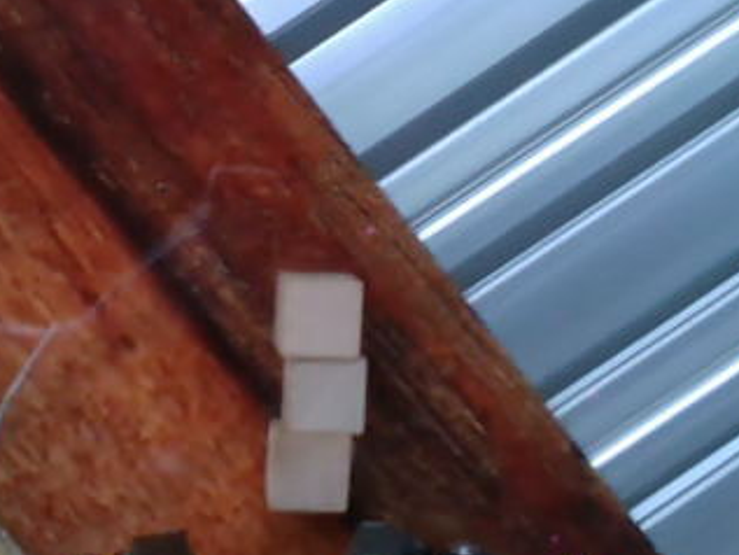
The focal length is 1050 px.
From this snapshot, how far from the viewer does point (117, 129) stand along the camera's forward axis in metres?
0.27

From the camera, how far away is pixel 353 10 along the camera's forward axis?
0.28m

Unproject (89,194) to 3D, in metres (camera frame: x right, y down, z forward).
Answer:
(-0.073, -0.022, 0.271)

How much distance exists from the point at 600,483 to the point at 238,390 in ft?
0.34

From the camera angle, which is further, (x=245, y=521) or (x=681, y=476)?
(x=681, y=476)

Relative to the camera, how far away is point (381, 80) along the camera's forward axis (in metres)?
0.28

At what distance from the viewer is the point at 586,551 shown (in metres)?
0.30

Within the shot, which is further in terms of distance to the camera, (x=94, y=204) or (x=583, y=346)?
(x=583, y=346)

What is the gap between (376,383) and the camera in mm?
288

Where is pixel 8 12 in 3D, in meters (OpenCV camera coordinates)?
(-0.093, -0.068, 0.264)

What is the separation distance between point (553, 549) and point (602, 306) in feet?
0.23

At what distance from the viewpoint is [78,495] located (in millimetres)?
277

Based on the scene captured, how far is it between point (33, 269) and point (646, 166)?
16.8cm

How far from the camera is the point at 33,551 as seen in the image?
0.899ft

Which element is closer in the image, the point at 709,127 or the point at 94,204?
the point at 94,204

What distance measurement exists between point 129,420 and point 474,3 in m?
0.14

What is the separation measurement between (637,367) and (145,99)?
0.15 meters

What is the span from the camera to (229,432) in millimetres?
282

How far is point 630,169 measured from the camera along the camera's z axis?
295mm

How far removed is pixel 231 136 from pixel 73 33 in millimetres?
49

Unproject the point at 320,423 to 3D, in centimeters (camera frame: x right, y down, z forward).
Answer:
(-1.2, 3.7, 26.7)
